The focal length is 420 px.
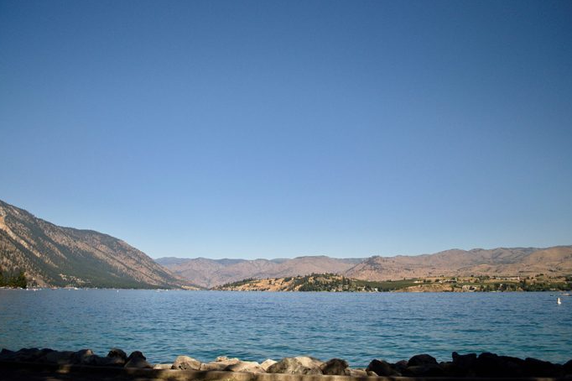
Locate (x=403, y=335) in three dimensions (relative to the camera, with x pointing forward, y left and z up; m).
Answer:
(61.18, -17.36, -21.41)

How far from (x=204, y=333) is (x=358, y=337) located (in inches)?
879

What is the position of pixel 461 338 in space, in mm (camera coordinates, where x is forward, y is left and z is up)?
(57947, -24520, -20749)

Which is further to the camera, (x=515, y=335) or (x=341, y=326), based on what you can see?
(x=341, y=326)

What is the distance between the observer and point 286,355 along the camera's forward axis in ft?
135

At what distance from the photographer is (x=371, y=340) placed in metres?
54.1

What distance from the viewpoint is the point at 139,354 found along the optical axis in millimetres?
20705

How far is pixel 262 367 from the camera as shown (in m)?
19.4

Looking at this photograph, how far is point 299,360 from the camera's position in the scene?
732 inches

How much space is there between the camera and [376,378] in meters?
15.0

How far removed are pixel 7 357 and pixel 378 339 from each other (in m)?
45.1

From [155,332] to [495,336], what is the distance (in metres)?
50.2

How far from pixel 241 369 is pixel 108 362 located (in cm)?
609

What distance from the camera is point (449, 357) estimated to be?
131 ft

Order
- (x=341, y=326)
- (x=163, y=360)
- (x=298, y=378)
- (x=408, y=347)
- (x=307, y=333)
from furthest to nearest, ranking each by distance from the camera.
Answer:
(x=341, y=326), (x=307, y=333), (x=408, y=347), (x=163, y=360), (x=298, y=378)

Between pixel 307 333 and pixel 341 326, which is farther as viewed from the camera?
pixel 341 326

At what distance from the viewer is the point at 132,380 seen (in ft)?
50.9

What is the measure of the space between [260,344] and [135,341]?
15366 millimetres

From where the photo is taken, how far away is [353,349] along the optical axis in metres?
45.7

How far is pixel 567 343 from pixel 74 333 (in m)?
66.4

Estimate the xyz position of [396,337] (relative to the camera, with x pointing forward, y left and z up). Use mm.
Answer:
(57435, -15251, -20443)

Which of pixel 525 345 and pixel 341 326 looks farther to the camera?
pixel 341 326

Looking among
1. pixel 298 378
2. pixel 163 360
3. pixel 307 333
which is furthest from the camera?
pixel 307 333
